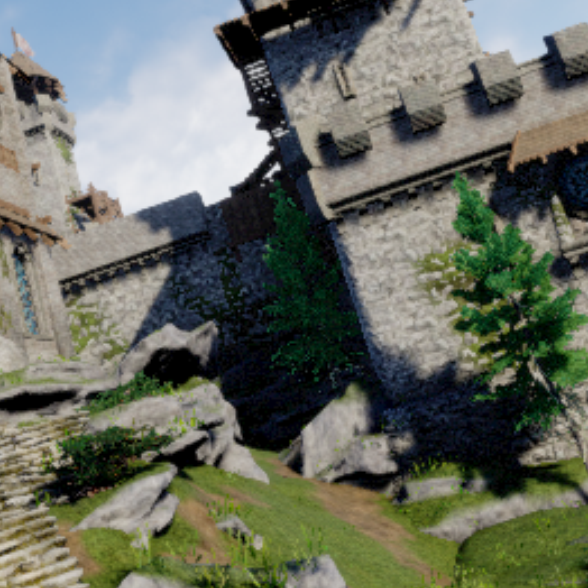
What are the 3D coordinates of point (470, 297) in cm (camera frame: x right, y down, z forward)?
(579, 4, 2370)

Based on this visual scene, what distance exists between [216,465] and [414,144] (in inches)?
558

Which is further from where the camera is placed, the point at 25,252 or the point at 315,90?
the point at 315,90

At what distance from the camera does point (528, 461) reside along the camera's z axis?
2517 cm

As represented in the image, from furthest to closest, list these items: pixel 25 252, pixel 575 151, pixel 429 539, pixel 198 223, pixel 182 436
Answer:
1. pixel 198 223
2. pixel 25 252
3. pixel 575 151
4. pixel 429 539
5. pixel 182 436

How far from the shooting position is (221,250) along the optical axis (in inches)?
1687

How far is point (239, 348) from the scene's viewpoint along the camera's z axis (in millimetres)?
41952

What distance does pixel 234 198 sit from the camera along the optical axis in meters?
43.0

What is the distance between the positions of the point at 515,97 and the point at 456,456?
13466 mm

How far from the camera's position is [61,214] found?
230ft

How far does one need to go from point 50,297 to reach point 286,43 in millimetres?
16766

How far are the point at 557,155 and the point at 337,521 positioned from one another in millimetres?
15895

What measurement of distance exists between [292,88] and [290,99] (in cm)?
58

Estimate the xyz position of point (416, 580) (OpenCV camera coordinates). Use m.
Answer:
(3.04, 7.05, 18.26)

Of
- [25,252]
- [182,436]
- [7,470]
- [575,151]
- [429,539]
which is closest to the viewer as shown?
[7,470]

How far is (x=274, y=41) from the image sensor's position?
35.4m

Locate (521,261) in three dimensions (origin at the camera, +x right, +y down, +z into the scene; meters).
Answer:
(7.62, -1.16, 24.05)

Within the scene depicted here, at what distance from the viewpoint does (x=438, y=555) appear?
20724mm

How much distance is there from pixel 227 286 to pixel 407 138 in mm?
17883

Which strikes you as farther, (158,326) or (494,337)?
(158,326)

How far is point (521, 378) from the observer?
23407 millimetres

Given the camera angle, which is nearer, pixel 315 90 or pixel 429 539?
pixel 429 539

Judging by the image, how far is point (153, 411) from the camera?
59.5ft
